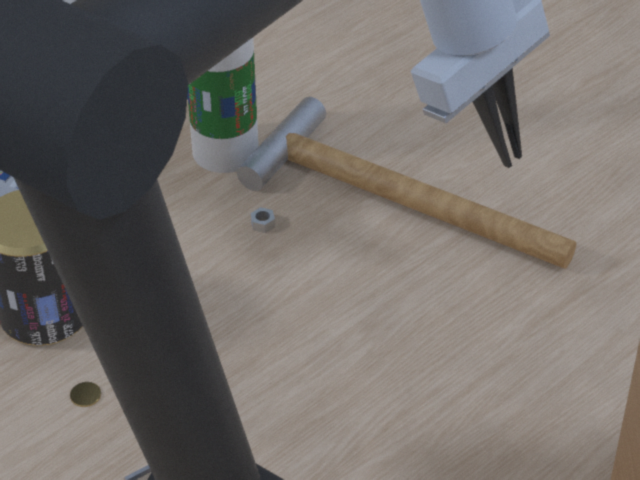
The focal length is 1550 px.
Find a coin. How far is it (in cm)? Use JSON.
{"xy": [85, 394], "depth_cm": 120.2}
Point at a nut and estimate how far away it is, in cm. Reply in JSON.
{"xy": [262, 224], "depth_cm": 132.3}
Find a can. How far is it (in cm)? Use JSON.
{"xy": [30, 281], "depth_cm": 118.3}
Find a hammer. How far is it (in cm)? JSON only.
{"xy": [393, 186], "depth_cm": 133.8}
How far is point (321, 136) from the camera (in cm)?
141.8
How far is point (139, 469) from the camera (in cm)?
114.6
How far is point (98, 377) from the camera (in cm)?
121.6
